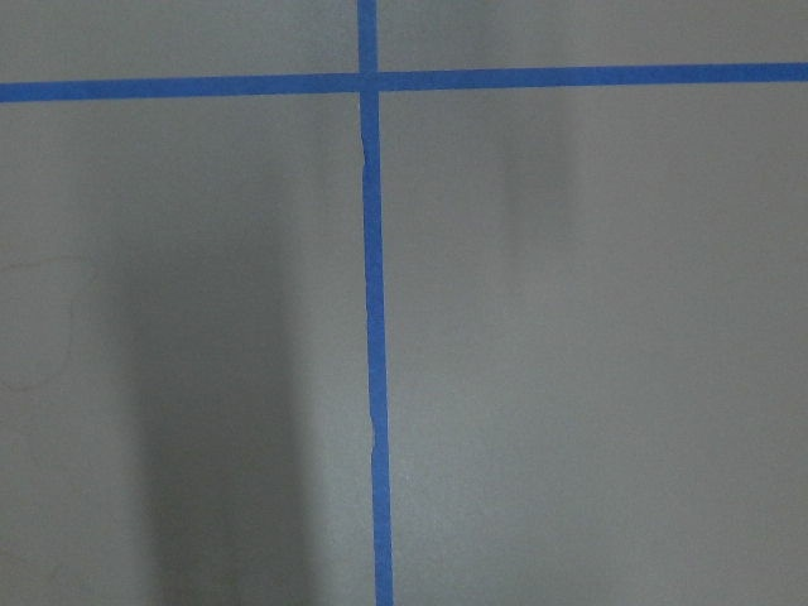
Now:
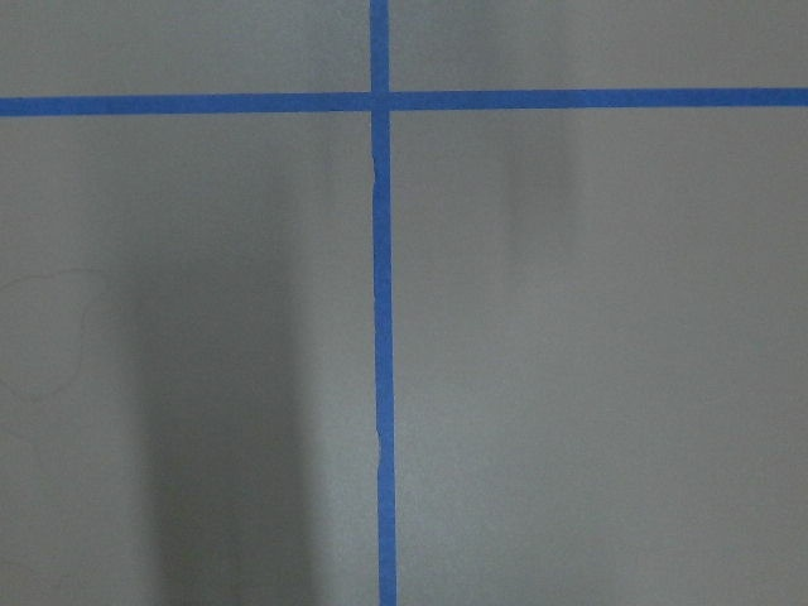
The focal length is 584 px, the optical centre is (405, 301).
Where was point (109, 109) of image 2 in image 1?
[94, 93]
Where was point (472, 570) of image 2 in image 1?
[468, 554]
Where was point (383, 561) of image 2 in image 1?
[378, 546]
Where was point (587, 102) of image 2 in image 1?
[579, 80]
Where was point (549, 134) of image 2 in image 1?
[541, 113]
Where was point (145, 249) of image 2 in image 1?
[134, 235]
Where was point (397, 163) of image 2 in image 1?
[386, 145]
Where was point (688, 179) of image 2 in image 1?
[682, 158]
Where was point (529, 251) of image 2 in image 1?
[522, 233]
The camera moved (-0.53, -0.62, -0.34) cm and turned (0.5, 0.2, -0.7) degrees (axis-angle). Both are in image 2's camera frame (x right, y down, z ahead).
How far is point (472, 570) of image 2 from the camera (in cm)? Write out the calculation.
Match in image 1: (468, 554)
Lens distortion: small
With the camera's turn undone = (468, 554) rotated by (-0.5, -0.2, 0.7) degrees = (463, 561)
Shift in x = 463 - 472 = -9 px, too small to triangulate
Depth by eye ≈ 34.1 cm
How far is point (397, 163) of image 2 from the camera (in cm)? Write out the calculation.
Match in image 1: (386, 145)
Lens distortion: small
With the camera's turn undone = (386, 145) rotated by (-0.5, -0.2, 0.7) degrees = (386, 150)
Shift in y = 150 - 163 = -13 px
Pixels from centre = 150 - 301 = -151 px
Depth = (focal length · move down - pixels from centre · move ahead) / shift = (584 · (-0.62) - (-151) · (-0.34)) / (-13) = (-362.08 - 51.34) / (-13) = -413.42 / (-13) = 31.8 cm
